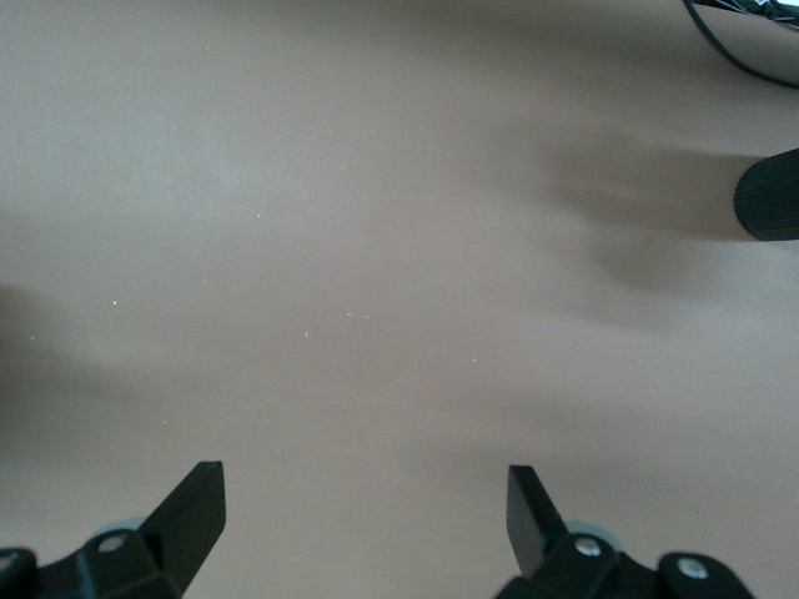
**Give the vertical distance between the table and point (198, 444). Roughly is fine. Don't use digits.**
zero centimetres

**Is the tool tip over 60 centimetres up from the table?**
no

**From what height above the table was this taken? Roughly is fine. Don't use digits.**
fifty-five centimetres

